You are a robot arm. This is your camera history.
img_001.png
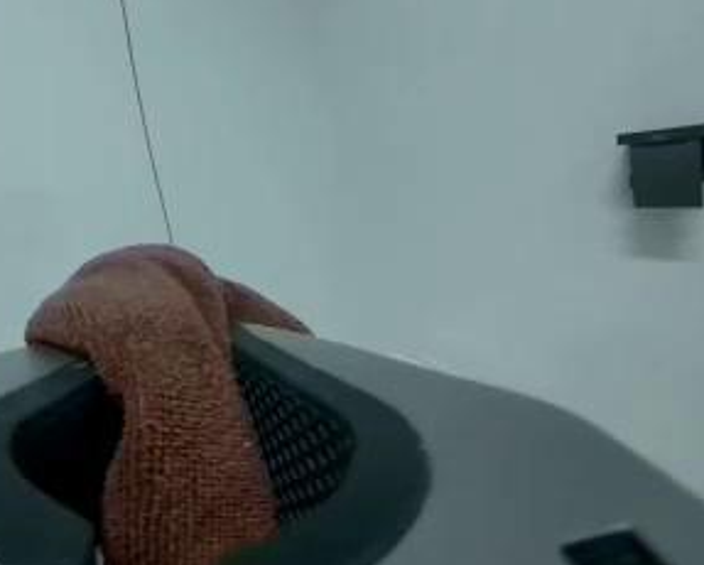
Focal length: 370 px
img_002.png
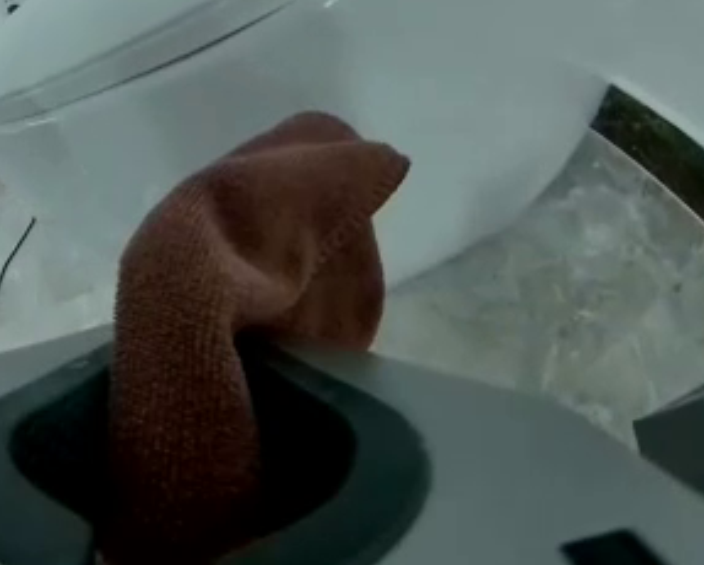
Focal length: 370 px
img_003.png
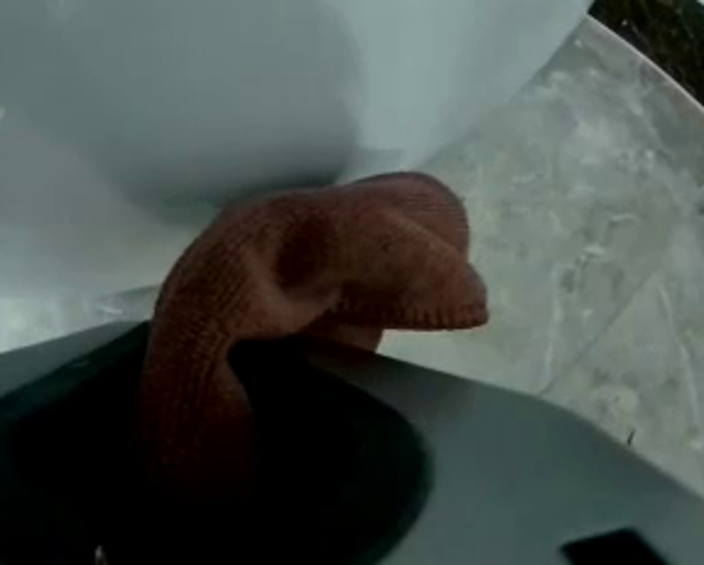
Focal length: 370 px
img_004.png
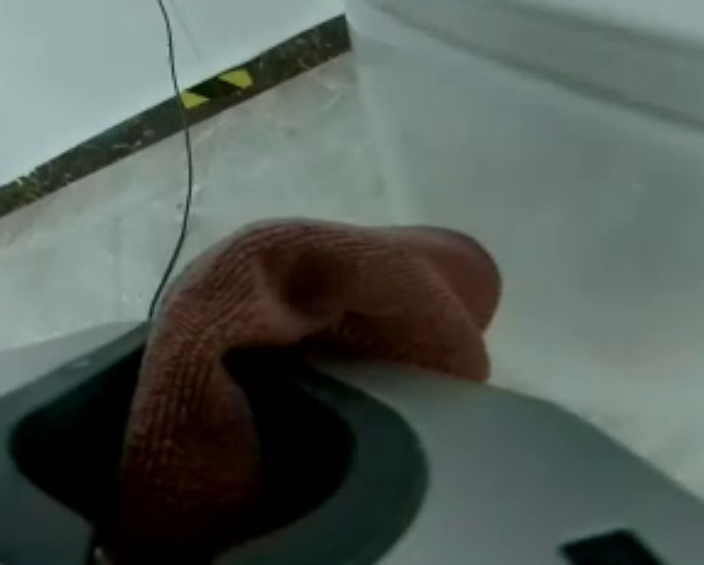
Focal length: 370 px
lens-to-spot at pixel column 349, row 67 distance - 73.4 cm
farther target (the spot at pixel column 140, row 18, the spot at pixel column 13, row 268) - the spot at pixel column 13, row 268
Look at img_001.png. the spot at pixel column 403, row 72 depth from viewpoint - 112.6 cm
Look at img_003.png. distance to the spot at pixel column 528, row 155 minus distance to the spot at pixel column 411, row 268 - 23.8 cm
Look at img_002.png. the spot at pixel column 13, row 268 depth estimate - 58.9 cm
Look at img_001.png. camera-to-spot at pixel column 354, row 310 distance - 159.0 cm
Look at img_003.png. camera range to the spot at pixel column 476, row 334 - 31.2 cm
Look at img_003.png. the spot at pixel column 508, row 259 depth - 32.5 cm
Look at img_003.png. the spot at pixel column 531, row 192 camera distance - 33.8 cm
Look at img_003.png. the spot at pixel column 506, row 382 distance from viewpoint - 30.4 cm
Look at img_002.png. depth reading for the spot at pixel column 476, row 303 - 51.4 cm
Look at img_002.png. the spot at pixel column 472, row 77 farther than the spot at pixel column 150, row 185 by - 2.9 cm
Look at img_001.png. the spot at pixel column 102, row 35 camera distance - 83.7 cm
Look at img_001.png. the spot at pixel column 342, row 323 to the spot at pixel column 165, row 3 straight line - 146.8 cm
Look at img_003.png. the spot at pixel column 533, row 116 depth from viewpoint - 35.4 cm
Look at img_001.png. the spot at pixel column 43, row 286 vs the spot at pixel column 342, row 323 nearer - the spot at pixel column 43, row 286
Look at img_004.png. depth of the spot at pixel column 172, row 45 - 58.9 cm
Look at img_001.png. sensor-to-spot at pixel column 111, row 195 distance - 100.9 cm
